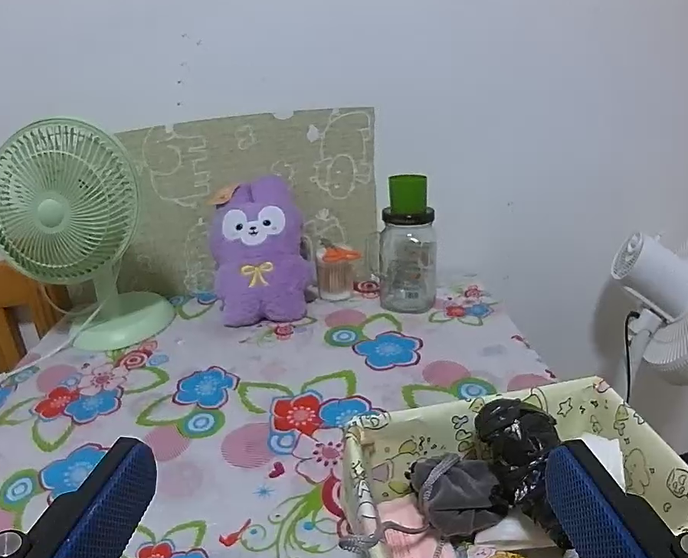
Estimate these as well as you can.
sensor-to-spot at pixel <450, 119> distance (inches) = 28.0
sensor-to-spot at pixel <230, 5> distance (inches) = 24.5
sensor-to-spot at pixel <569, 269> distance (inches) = 32.0
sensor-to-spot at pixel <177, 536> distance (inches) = 12.1
